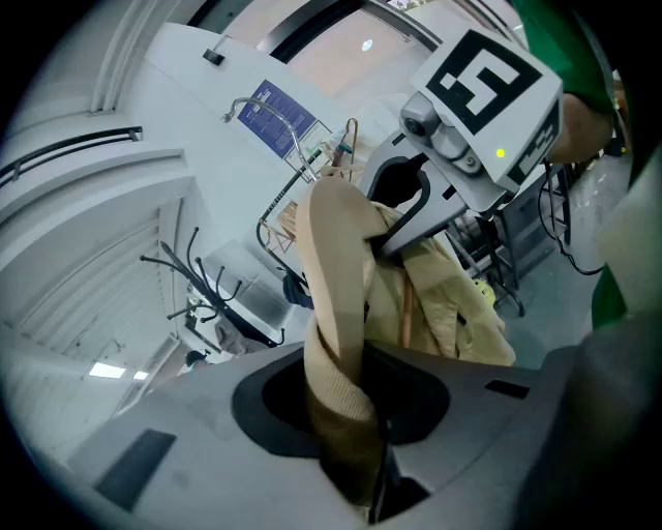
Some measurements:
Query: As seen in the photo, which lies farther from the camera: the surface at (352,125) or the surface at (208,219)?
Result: the surface at (208,219)
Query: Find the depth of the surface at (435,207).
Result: 9.7 centimetres
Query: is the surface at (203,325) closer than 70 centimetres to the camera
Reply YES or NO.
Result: NO
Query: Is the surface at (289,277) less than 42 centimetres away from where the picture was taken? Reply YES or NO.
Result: NO
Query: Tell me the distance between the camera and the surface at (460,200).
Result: 8.2 centimetres
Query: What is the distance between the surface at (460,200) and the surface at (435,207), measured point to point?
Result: 1.8 centimetres
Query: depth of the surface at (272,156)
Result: 78.8 centimetres
